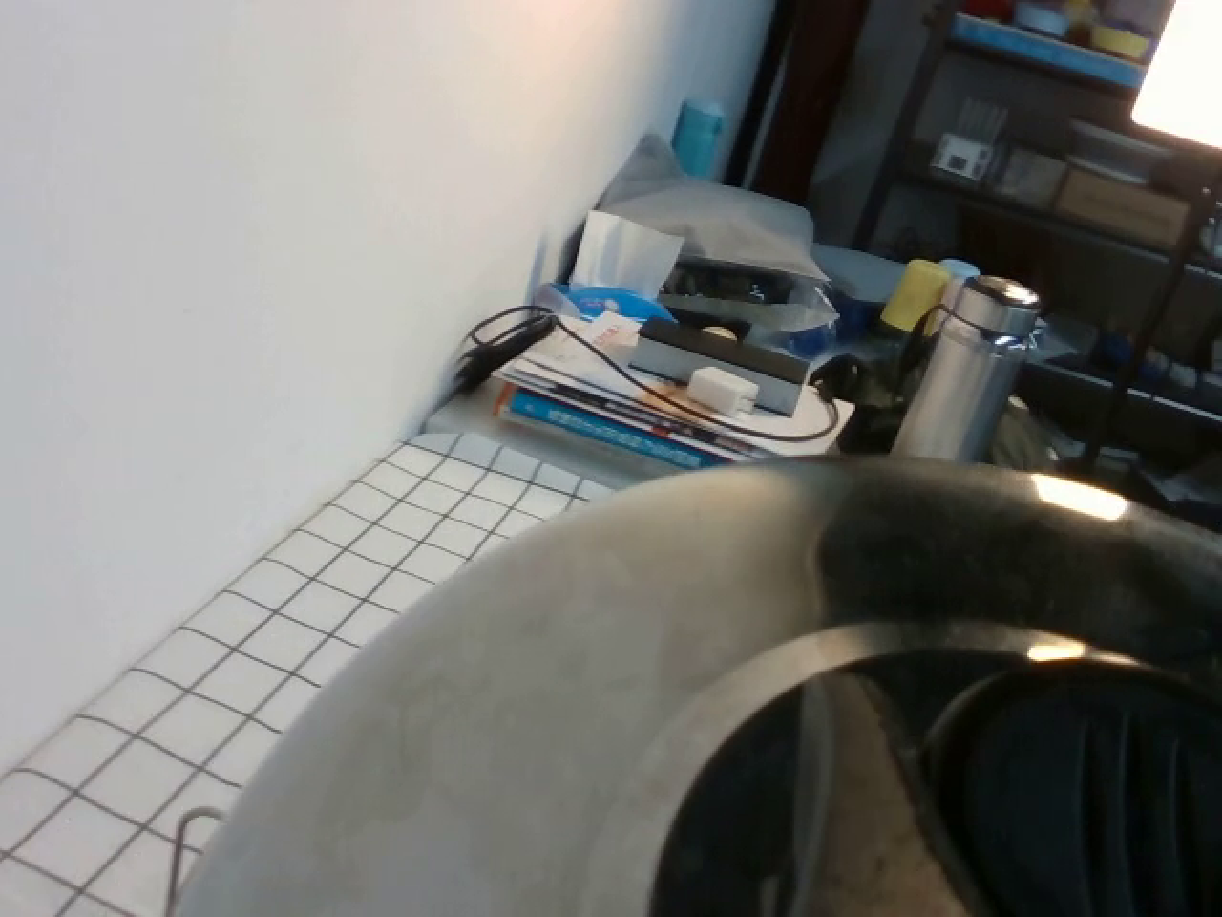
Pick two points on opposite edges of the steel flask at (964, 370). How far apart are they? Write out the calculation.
Physical size: about 10.9 cm
Opposite edges: (928, 358), (1010, 387)
Apparent size = sqrt((1010 - 928)^2 + (387 - 358)^2) = 87 px
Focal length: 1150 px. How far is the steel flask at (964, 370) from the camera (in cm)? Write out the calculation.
Depth = focal length * physical size / apparent size = 1150 * 10.9 / 87 = 144.1 cm
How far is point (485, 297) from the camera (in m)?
1.332
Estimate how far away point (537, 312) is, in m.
1.572
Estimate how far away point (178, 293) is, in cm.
67.3
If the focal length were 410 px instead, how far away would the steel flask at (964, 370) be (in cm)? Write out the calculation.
Depth = focal length * physical size / apparent size = 410 * 10.9 / 87 = 51.4 cm
